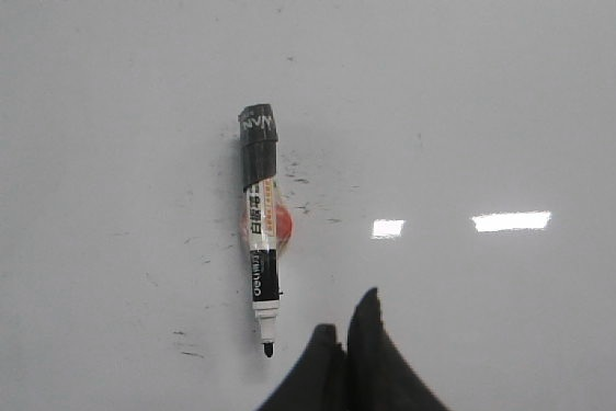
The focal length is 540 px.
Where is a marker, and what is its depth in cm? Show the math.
Location: (259, 136)
Endpoints: (256, 105), (272, 354)
Size in pixels = sqrt((272 - 256)^2 + (354 - 105)^2) = 250 px
Actual size: about 13.8 cm
Distance = focal length * actual size / size in pixels = 540 * 13.8 / 250 = 29.8 cm
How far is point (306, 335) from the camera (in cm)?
31.5
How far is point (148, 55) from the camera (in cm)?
32.4
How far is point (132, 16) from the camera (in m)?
0.33
